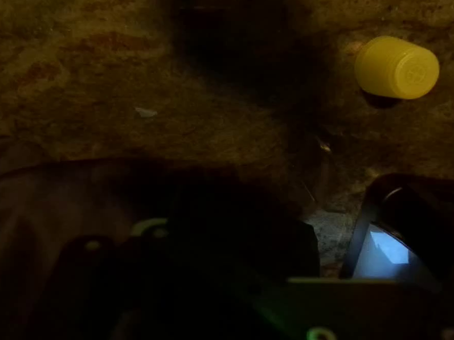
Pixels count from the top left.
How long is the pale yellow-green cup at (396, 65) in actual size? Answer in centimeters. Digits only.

9.9

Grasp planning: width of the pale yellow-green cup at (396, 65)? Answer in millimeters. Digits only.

68

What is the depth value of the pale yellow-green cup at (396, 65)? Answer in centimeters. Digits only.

42.0

